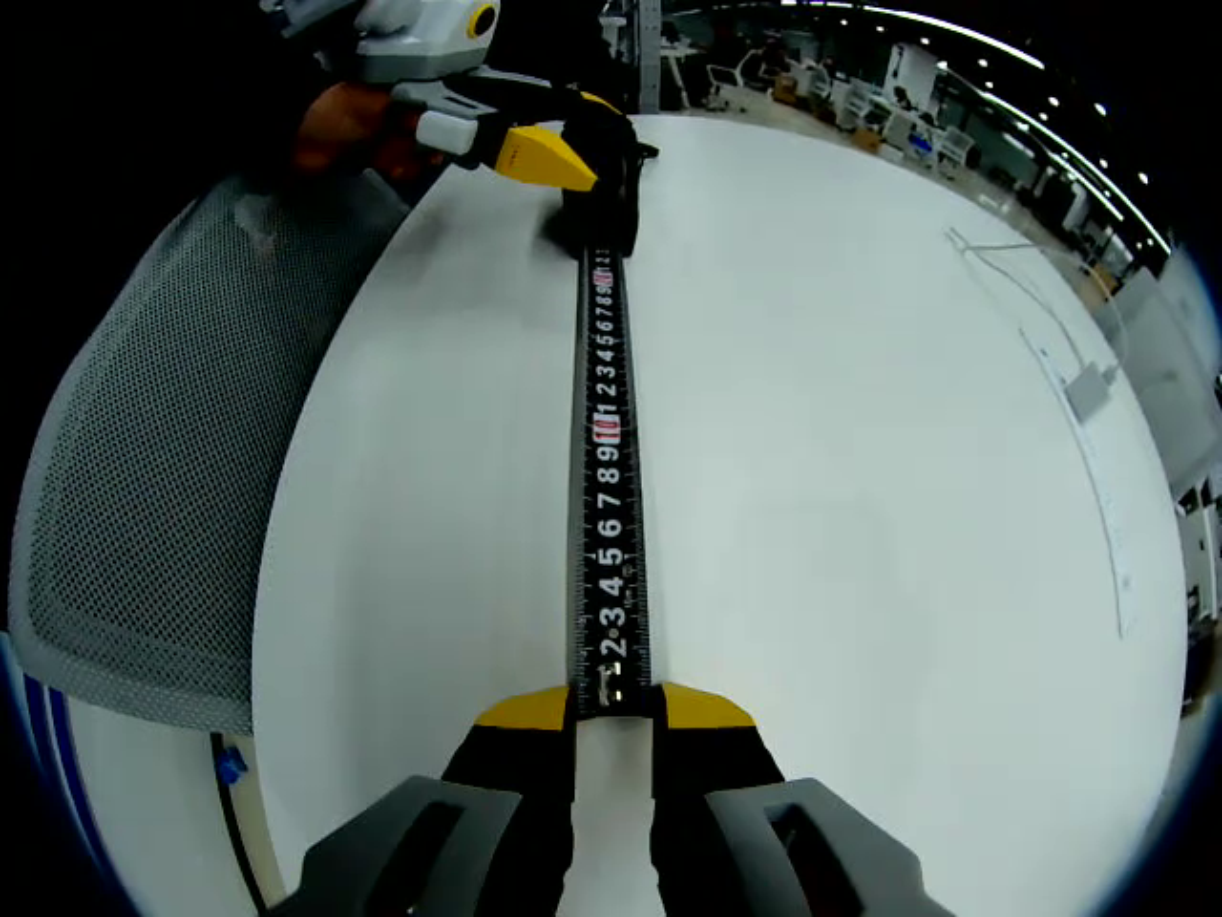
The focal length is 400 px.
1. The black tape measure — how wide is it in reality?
0.8 in
